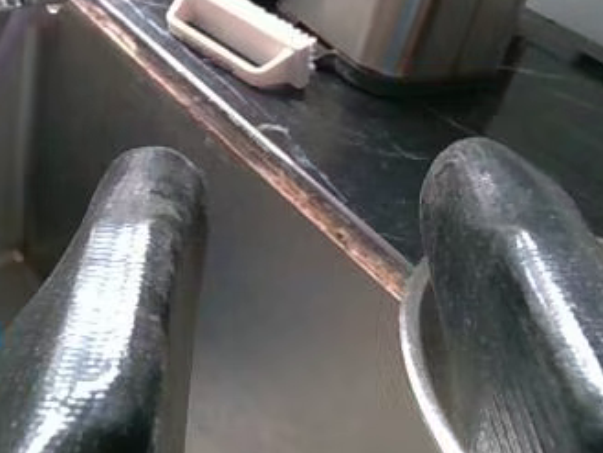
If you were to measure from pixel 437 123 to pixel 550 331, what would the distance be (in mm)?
290

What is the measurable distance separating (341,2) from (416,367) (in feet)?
0.808

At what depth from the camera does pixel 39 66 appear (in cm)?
42.0

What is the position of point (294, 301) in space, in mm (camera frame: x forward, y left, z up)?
(298, 3, -30)

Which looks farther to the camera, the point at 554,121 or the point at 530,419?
the point at 554,121

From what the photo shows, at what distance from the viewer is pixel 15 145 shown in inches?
18.04

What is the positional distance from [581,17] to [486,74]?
0.703ft

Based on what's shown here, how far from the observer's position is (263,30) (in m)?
0.334

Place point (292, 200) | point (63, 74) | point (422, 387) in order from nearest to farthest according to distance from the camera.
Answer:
point (422, 387) < point (292, 200) < point (63, 74)

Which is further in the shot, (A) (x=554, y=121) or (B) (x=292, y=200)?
(A) (x=554, y=121)

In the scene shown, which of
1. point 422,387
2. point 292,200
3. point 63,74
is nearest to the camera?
point 422,387

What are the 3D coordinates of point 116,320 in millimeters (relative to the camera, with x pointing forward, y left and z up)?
(62, 16, -8)

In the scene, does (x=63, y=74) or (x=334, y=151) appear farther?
(x=63, y=74)

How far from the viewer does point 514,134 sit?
358 mm

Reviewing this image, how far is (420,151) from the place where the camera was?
0.324 metres

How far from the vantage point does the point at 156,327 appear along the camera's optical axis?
0.064m

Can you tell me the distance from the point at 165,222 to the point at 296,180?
0.212 metres

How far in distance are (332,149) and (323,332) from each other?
2.99 inches

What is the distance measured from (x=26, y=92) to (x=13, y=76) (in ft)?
0.046

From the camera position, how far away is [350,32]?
35.1cm

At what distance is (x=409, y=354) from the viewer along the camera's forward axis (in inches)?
6.03

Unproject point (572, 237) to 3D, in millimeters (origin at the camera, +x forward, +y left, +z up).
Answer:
(74, -27, -1)

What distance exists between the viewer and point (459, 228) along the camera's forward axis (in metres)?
0.086
